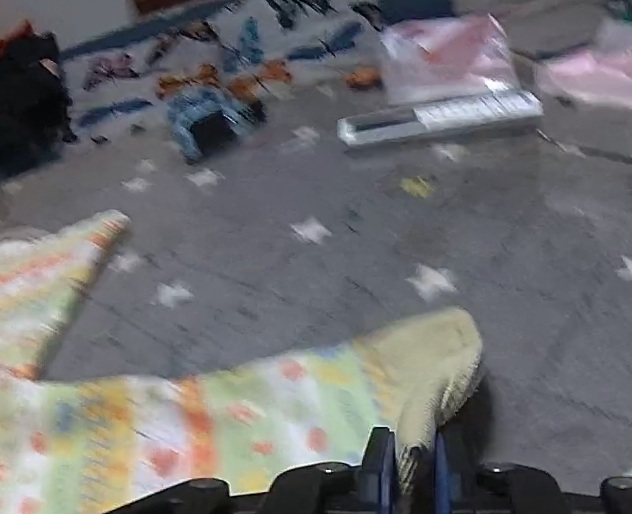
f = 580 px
**Question:** Who's closer to the camera, the surface at (78, 497) or the surface at (73, 411)?
**Answer:** the surface at (78, 497)

**Question:** What is the distance between the surface at (205, 54) and the surface at (610, 469), measured point to point?
**Answer:** approx. 194.3 cm

**Question:** For the surface at (205, 54) and the surface at (610, 469), which is farther from the camera?
**Answer:** the surface at (205, 54)

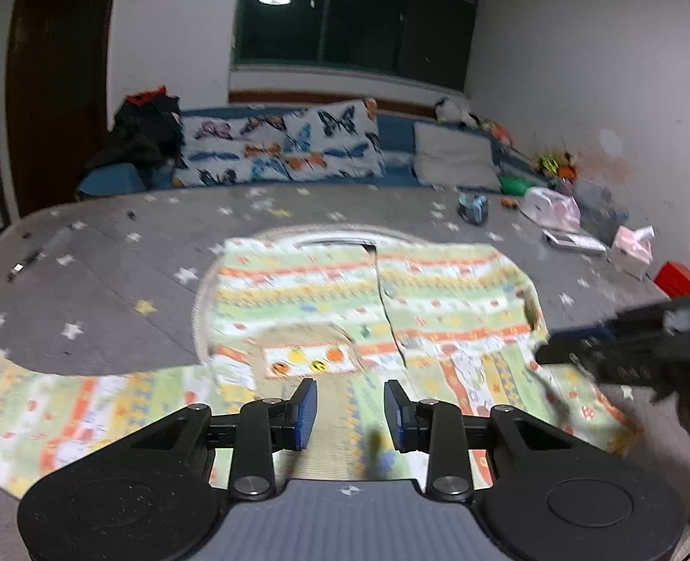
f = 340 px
**Question:** Who's closer to the camera, the surface at (499, 95) or the surface at (134, 429)?
**Answer:** the surface at (134, 429)

**Question:** What is the distance between the surface at (499, 95) and the surface at (318, 128), measured point to point?
**Answer:** approx. 171.7 cm

**Question:** For the surface at (402, 87) and the surface at (621, 185), which is farther from the camera?
**Answer:** the surface at (402, 87)

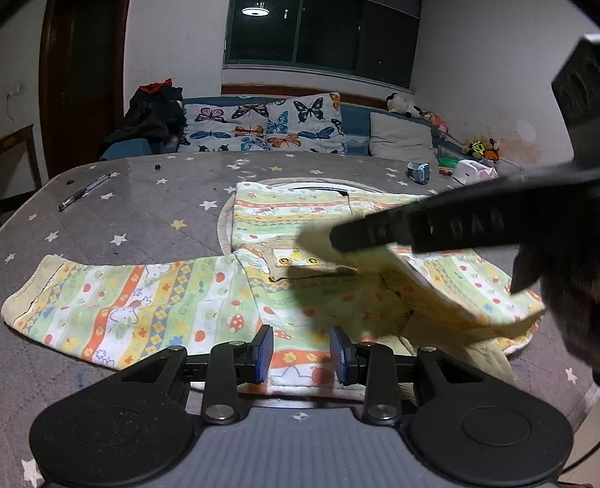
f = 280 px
**Question:** Who's closer to the camera, the surface at (105, 166) or the surface at (473, 306)?
**Answer:** the surface at (473, 306)

**Question:** What is the distance between the surface at (294, 290) and the surface at (473, 306), measured point to point?
**Answer:** approx. 17.6 cm

**Question:** For the surface at (207, 144) and the surface at (262, 221), which is farther from the camera?
**Answer:** the surface at (207, 144)

